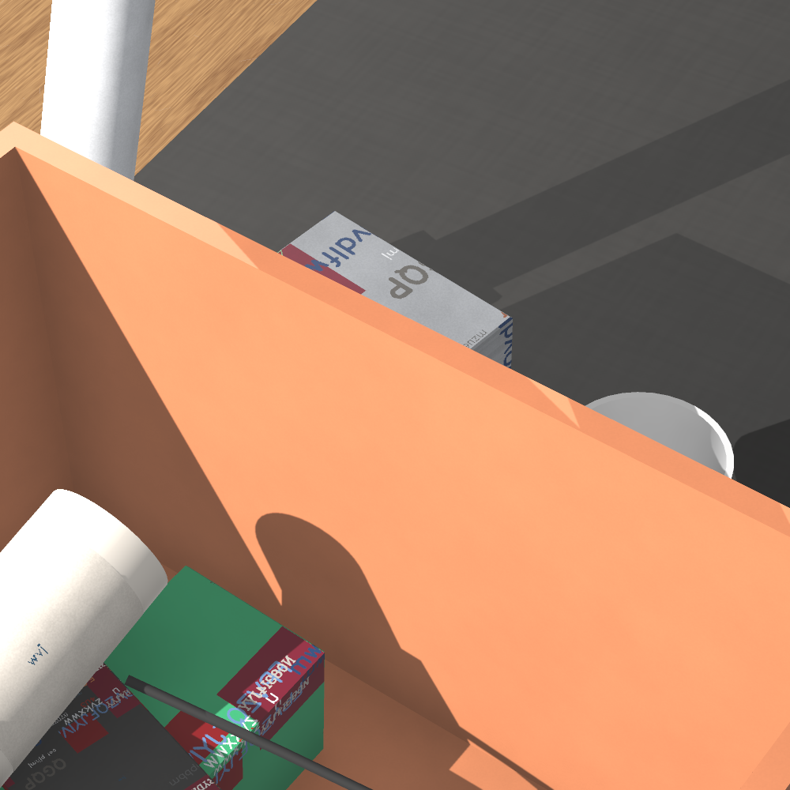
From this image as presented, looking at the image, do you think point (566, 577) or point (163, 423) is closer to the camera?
point (566, 577)

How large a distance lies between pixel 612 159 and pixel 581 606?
1.410 feet

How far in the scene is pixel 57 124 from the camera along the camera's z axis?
0.948m

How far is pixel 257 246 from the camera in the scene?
2.769ft

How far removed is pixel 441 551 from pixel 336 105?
43.7cm

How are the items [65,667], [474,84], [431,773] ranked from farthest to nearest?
[474,84], [431,773], [65,667]

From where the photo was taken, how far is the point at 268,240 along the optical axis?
1174 mm

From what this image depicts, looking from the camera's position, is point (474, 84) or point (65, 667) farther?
point (474, 84)

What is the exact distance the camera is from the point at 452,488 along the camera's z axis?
845 millimetres

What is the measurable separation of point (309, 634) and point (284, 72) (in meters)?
0.408

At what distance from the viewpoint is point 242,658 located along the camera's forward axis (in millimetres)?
897

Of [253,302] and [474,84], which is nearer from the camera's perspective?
[253,302]

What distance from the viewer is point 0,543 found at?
998 millimetres

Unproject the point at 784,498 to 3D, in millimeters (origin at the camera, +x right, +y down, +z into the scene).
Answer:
(179, 48, 1047)

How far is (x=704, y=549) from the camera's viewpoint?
0.775 metres

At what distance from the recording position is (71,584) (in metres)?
0.834

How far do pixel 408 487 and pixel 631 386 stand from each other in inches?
10.33

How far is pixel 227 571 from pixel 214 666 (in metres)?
0.099

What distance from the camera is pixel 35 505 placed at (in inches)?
39.74

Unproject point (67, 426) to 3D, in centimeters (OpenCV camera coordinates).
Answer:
(-14.3, 1.4, 99.7)

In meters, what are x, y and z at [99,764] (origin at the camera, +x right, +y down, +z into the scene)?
(-0.111, 0.139, 0.858)

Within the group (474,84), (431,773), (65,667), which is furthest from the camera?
(474,84)

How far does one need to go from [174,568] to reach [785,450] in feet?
0.951
